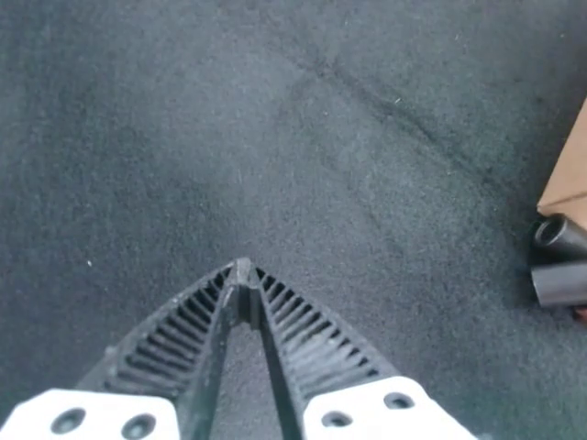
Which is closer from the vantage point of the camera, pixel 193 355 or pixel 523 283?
pixel 193 355

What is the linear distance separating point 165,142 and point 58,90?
5.3 cm

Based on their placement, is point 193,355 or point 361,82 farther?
point 361,82

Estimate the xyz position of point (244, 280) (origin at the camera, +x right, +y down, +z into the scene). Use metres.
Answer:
(-0.014, 0.018, 0.118)

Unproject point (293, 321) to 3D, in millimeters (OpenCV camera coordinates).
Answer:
(0, 26, 104)

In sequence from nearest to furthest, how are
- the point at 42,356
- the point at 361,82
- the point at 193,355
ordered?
the point at 193,355 → the point at 42,356 → the point at 361,82

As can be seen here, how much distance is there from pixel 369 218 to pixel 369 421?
5.00 inches

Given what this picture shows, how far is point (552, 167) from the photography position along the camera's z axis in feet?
0.70

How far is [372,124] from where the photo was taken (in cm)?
20.7

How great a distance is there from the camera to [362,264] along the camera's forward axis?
7.44 inches

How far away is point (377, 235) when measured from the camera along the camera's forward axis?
19.4cm

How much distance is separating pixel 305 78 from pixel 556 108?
13.8 cm

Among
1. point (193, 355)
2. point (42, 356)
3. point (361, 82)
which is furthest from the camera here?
point (361, 82)

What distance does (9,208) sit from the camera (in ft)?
0.56

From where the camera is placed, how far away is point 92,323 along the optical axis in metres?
0.16

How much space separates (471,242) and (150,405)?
0.17m

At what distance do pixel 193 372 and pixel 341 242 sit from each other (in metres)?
0.11

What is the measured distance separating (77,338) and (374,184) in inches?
5.62

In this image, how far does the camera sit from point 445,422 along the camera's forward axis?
0.08 metres

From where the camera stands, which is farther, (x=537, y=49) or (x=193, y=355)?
(x=537, y=49)

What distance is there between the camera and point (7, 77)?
18.6cm

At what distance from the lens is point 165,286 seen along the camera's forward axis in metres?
0.17

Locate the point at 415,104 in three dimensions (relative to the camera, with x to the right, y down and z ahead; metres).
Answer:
(0.062, -0.059, 0.213)
